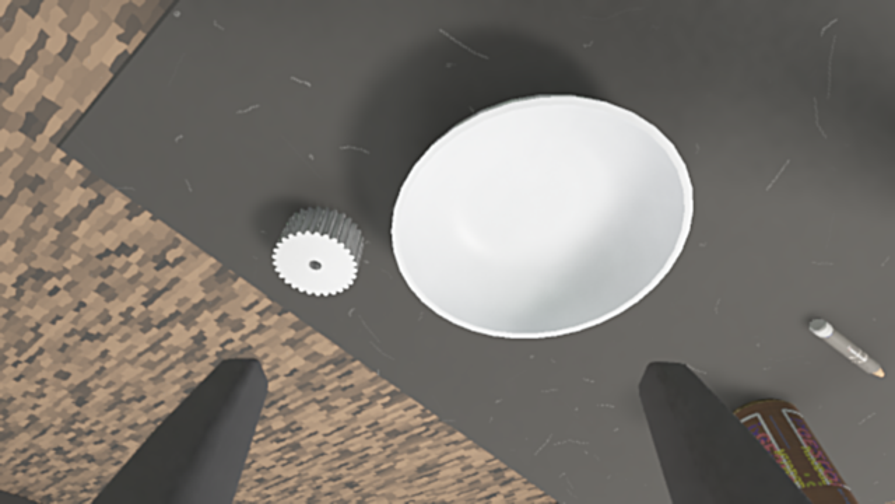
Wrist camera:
1. Check which is nearer my gripper tips — the can or the bowl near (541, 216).
bowl
2. tcp to the pen along the approach axis, how far
Measure in cm. Leave out the unit.
14
3. Which is the shorter reach from the fingertips, point (890, 139) or the gear?
gear
4. Distance from the jaw tips to point (522, 10) along the approach axis, in cm? Leave out the unit.
15
5. Is point (692, 74) positioned less than 9 centimetres from the arm's fingertips?
No
6. side-to-side offset of the pen from fingertips
Measure in cm. Leave out the unit. Positive means right.
26
7. What direction, left or right, puts the gripper in line with point (522, 10)?
right
